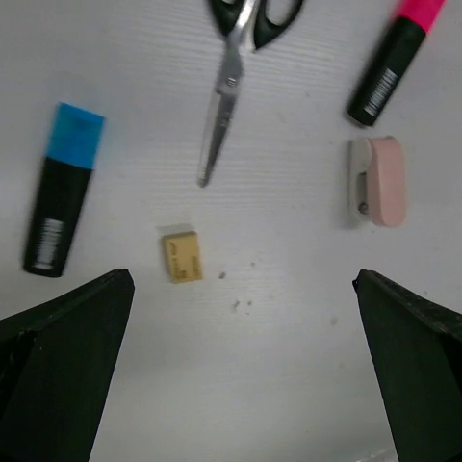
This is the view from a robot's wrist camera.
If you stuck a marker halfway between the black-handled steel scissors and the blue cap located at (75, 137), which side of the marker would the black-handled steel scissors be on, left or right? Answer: Right
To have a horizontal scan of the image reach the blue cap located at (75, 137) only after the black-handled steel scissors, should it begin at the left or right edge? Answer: Right
